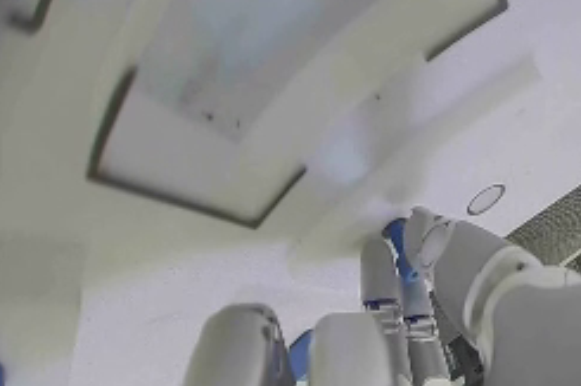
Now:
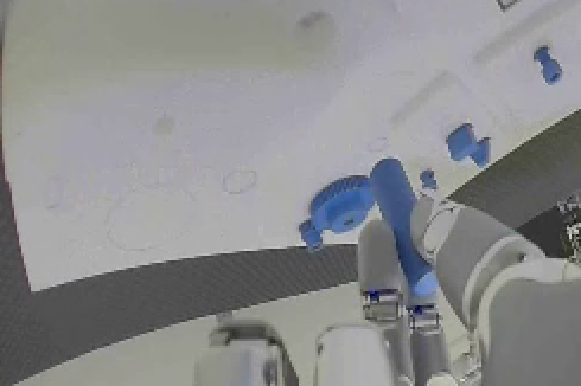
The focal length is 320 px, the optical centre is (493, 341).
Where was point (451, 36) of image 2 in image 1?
[228, 264]
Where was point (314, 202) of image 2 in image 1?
out of view
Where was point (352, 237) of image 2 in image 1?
out of view
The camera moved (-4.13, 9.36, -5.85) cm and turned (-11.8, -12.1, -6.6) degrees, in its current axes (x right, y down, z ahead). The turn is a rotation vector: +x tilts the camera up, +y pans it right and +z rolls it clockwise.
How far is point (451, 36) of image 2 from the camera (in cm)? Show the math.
Match in image 1: (228, 264)
Lens distortion: too large to triangulate
Depth by eye ≈ 15.2 cm
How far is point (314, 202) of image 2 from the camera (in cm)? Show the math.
Match in image 1: out of view, so can't triangulate
Depth by eye ≈ 23.9 cm
